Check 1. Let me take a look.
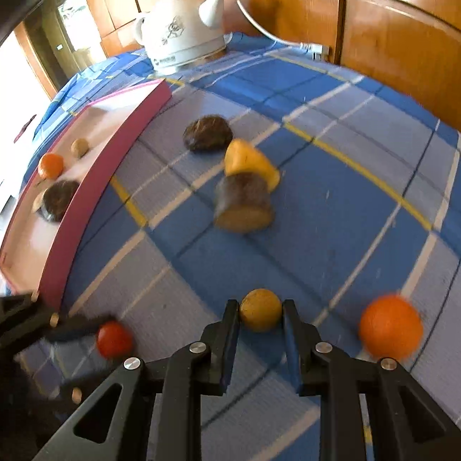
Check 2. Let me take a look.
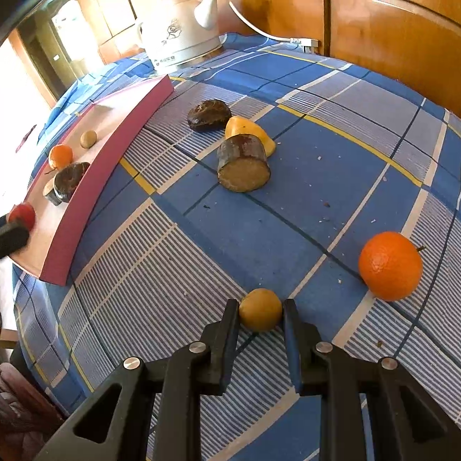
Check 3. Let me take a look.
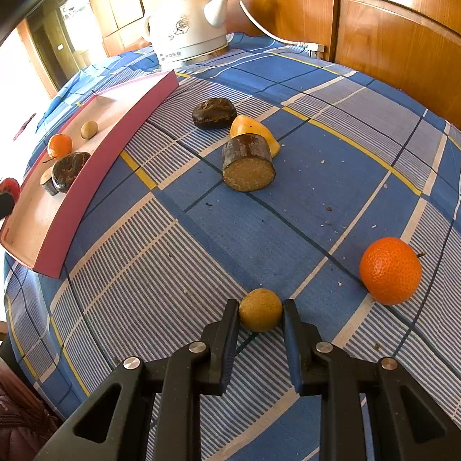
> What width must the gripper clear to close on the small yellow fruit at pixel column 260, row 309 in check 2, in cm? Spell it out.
two centimetres
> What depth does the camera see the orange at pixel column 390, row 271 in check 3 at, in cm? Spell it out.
ten centimetres
